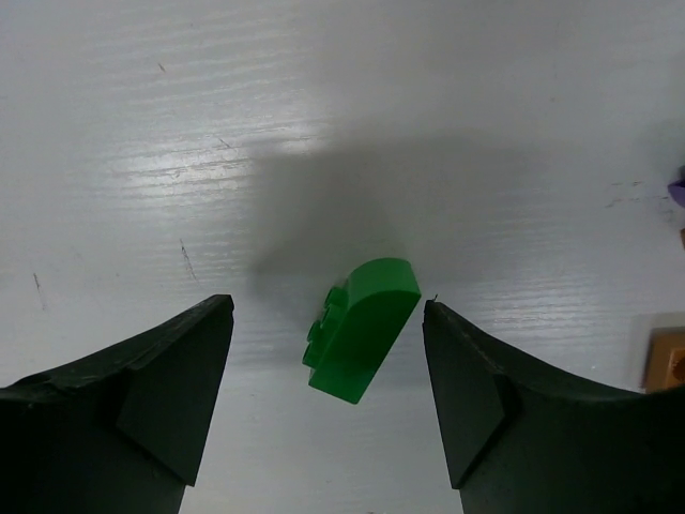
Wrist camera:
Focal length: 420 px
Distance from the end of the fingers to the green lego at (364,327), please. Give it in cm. That's about 2 cm.
